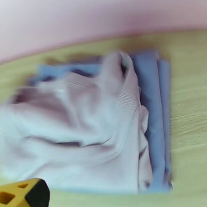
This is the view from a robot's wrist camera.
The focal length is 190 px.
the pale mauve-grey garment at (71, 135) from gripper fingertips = 16 cm
